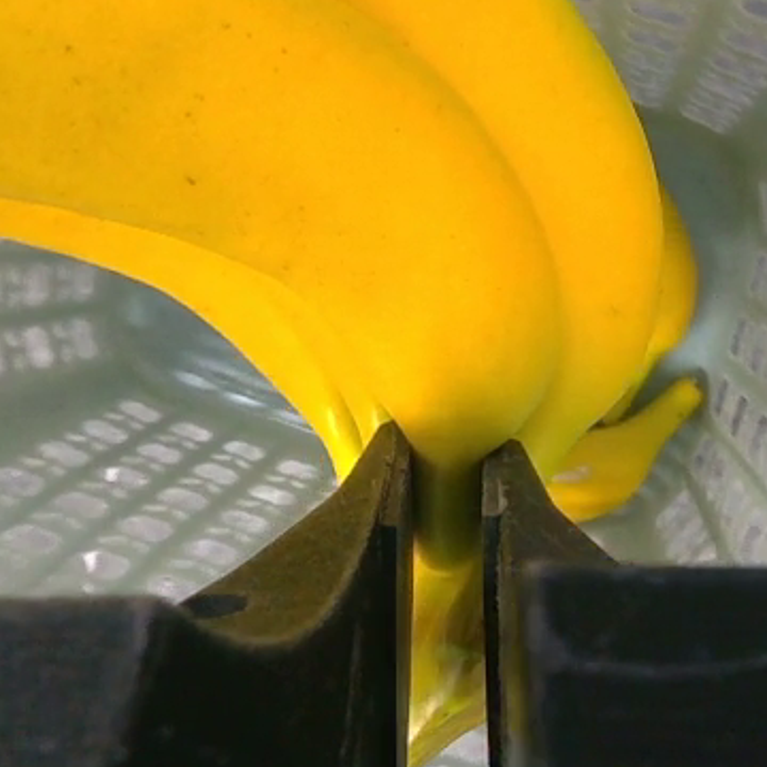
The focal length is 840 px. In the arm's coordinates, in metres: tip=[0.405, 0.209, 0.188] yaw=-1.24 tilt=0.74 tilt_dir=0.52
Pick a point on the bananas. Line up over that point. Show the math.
Bananas: pixel (222, 120)
Spot straight below the gripper: (475, 444)
Gap right in the image ≈ -0.028 m
Gap up in the image ≈ 0.052 m
Image right, in the arm's axes = (cos(yaw), sin(yaw)) = (cos(-1.24), sin(-1.24)) = (0.325, -0.946)
Image up, in the arm's axes = (-sin(yaw), cos(yaw)) = (0.946, 0.325)
Move = gap right × image right + gap up × image up = -0.028 × (0.325, -0.946) + 0.052 × (0.946, 0.325) = (0.040, 0.043) m
New position = tip + move = (0.405, 0.209) + (0.040, 0.043) = (0.445, 0.252) m
Length of the move = √(0.040² + 0.043²) = 0.059 m
Lined up to begin with (within 0.02 m)? 0.059 ≥ 0.02, so no
